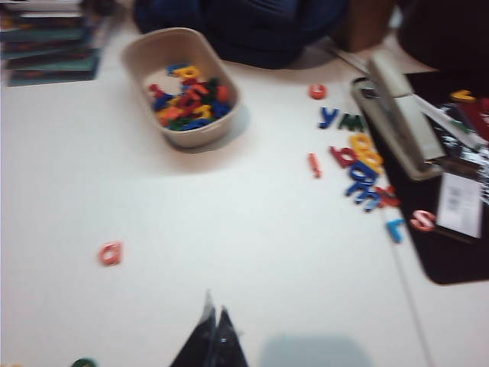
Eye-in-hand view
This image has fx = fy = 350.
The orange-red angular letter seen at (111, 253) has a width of 24 mm.
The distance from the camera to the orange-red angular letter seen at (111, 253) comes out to 356 mm.
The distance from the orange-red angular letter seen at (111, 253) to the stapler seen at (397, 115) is 346 mm.
